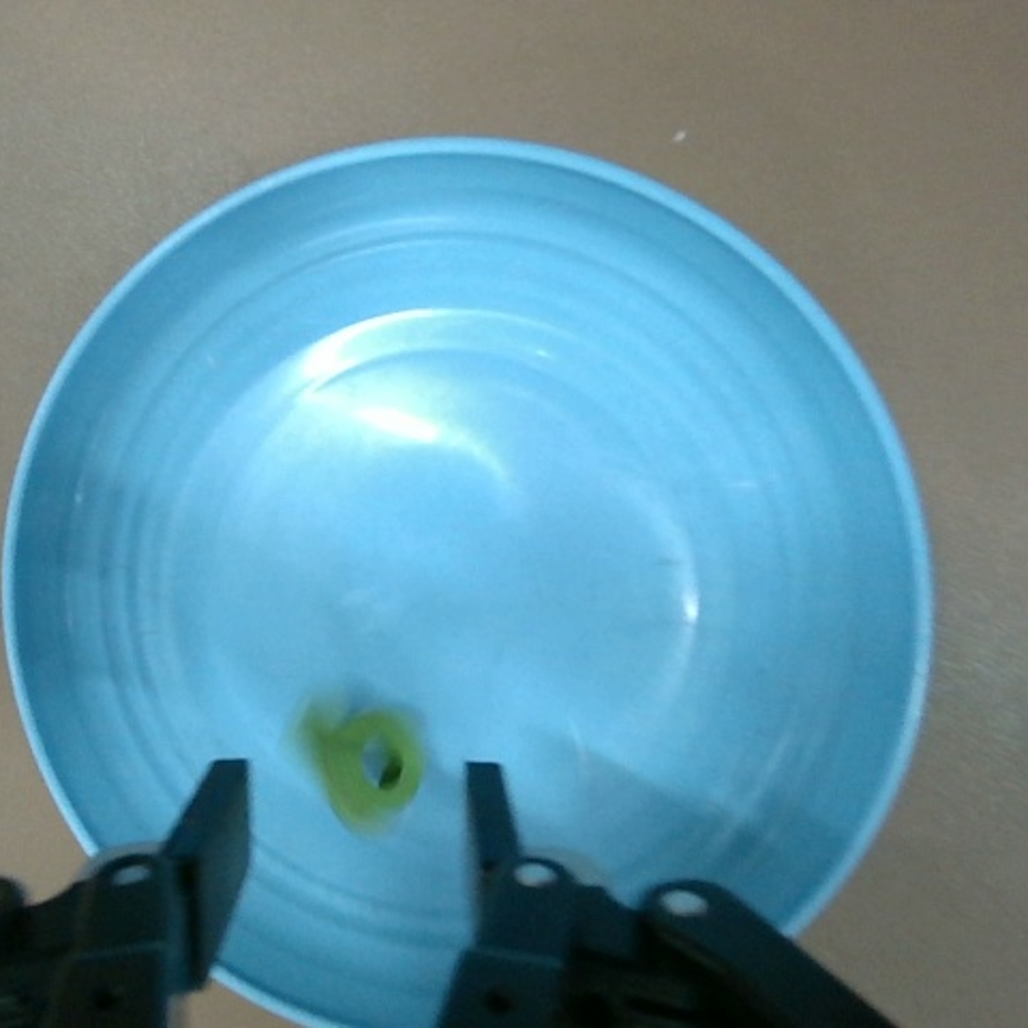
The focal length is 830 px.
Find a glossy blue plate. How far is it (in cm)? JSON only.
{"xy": [699, 386], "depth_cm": 17.7}
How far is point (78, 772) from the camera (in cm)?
20.0
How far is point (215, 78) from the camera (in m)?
0.20
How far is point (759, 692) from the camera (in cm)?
18.3
